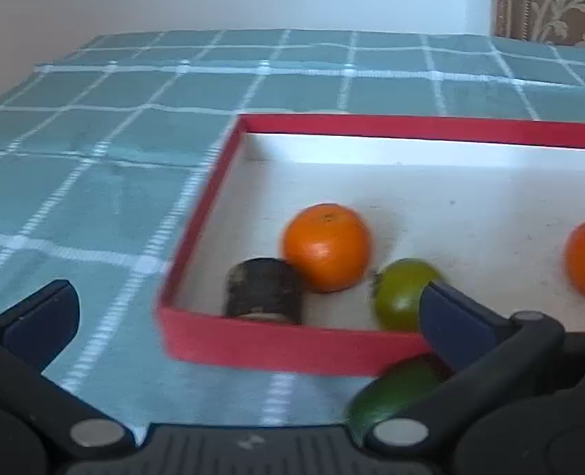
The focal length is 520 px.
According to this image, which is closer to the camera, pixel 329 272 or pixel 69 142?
pixel 329 272

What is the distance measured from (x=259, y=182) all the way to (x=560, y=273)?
192mm

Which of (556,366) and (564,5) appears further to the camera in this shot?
(564,5)

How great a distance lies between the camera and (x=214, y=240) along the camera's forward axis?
277mm

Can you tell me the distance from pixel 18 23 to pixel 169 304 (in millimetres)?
815

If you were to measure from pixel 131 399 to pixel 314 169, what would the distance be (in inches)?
7.78

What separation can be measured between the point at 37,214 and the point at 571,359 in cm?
31.4

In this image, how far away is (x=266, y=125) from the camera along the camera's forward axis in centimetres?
34.3

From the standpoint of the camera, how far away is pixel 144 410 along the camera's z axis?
198mm

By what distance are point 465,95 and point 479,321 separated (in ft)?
1.32

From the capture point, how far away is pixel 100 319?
9.45 inches

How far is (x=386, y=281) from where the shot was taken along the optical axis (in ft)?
0.70

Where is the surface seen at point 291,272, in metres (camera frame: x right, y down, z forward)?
(0.000, 0.015, 0.216)

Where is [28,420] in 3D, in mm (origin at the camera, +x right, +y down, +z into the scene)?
(-37, 28, 65)

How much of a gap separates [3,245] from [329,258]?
20.0 centimetres

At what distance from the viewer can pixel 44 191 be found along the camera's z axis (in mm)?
332

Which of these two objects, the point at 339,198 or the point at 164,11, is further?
the point at 164,11

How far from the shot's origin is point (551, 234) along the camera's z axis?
0.919 ft

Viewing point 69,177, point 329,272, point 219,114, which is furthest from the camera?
point 219,114

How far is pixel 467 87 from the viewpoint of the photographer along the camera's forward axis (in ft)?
1.57

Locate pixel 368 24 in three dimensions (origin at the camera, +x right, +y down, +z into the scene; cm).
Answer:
(14.1, -37.4, 86.1)

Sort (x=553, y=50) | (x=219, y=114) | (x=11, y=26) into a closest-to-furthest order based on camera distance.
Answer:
(x=219, y=114)
(x=553, y=50)
(x=11, y=26)

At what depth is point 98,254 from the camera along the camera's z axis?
0.28 meters
